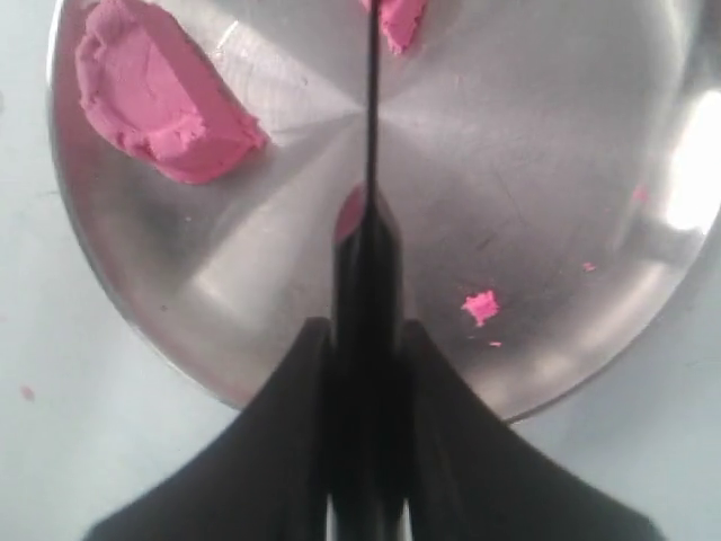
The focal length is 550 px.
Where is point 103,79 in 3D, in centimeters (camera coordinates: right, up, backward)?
(-9.7, 6.3, -21.1)

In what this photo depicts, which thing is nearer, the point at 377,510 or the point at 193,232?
the point at 377,510

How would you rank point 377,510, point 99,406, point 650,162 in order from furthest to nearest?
point 99,406, point 650,162, point 377,510

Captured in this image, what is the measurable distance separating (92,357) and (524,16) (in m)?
0.230

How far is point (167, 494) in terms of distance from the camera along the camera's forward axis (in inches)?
2.46

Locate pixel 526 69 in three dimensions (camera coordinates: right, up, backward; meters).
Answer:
(0.062, 0.066, -0.207)

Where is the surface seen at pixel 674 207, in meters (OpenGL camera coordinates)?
(0.112, 0.014, -0.199)

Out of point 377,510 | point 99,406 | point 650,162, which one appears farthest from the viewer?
point 99,406

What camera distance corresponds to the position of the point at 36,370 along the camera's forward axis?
0.850ft

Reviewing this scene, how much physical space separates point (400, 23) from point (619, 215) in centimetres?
10.8

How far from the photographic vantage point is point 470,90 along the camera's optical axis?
0.692 feet

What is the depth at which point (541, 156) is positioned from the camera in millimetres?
207

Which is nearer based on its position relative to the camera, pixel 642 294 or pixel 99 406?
pixel 642 294

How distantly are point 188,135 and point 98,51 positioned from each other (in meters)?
0.048

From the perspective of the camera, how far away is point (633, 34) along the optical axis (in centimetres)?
19.9

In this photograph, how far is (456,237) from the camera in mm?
215

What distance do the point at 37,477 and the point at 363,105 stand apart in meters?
0.227

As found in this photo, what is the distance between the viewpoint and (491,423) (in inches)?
3.07

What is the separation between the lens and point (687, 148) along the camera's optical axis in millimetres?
197

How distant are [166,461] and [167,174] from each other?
0.127m

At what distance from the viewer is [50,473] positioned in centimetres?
26.0

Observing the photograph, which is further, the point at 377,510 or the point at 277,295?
the point at 277,295

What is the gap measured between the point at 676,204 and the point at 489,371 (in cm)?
9.0
